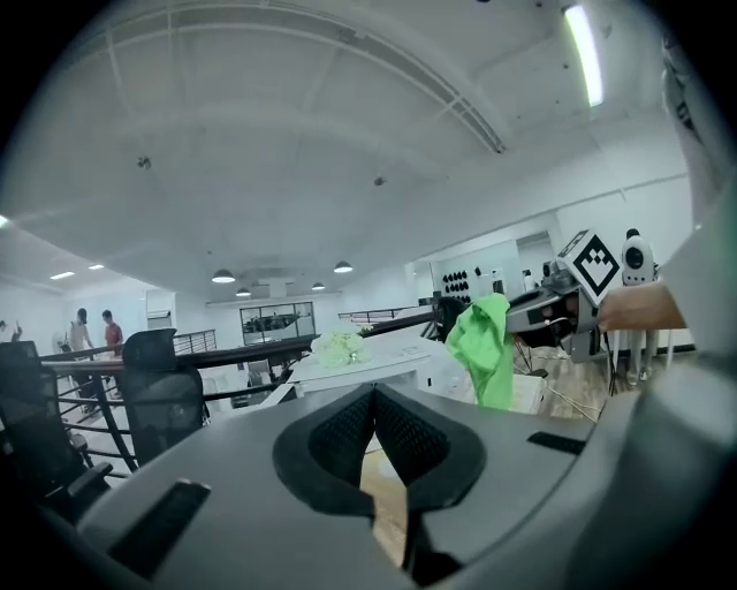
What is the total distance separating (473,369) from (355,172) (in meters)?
3.242

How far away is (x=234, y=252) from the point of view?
364.6cm

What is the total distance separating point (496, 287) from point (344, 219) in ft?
10.978

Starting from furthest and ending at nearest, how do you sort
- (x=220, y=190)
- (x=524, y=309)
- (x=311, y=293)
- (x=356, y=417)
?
1. (x=311, y=293)
2. (x=220, y=190)
3. (x=524, y=309)
4. (x=356, y=417)

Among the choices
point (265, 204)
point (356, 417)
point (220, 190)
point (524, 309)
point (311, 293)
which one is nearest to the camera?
point (356, 417)

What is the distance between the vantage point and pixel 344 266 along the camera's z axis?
442.7 cm

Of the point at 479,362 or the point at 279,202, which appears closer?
the point at 479,362

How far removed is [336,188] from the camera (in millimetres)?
2841

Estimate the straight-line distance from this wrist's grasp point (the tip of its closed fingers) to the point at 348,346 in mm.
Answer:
316

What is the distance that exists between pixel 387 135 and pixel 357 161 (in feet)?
2.067

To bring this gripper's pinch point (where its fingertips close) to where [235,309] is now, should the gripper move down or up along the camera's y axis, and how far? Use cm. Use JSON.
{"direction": "down", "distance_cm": 39.5}

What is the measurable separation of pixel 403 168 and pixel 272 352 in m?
3.280

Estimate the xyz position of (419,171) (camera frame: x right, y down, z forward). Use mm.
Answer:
(896, -2255, 2684)

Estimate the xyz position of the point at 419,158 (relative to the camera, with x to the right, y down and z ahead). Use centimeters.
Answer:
(82.7, -229.4, 239.8)

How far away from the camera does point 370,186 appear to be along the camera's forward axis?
292.3 centimetres

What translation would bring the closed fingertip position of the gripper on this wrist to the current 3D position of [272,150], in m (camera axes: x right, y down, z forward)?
(-1.373, -2.088, 1.703)

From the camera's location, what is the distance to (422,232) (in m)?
3.460

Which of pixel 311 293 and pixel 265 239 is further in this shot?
pixel 311 293

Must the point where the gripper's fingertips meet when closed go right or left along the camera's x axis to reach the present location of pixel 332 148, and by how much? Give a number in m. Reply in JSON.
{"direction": "left", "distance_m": 0.553}

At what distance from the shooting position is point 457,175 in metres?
2.624

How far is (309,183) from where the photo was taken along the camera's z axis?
8.521 feet

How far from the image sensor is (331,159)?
2224 mm

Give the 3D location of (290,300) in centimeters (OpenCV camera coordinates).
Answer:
(-252.6, 14.3, 524.8)

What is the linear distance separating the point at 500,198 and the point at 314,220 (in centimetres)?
358.4

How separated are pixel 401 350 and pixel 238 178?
10.870ft

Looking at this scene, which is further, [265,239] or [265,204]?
[265,239]

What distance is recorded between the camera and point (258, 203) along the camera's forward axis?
266.3 cm
